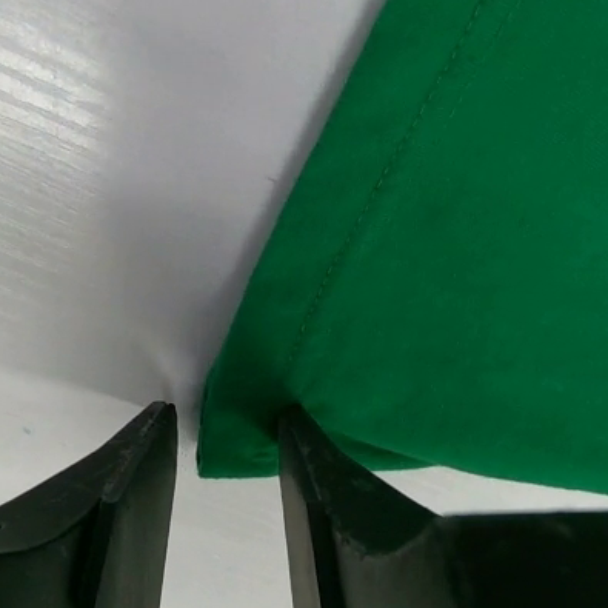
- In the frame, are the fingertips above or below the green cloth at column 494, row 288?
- The fingertips appear below the green cloth at column 494, row 288 in the frame.
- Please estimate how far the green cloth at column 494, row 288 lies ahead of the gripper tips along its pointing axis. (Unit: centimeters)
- Around 1.0 cm to go.
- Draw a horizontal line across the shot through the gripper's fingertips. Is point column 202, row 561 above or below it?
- Point column 202, row 561 appears below the gripper's fingertips in the shot.
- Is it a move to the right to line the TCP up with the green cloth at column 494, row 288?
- Yes
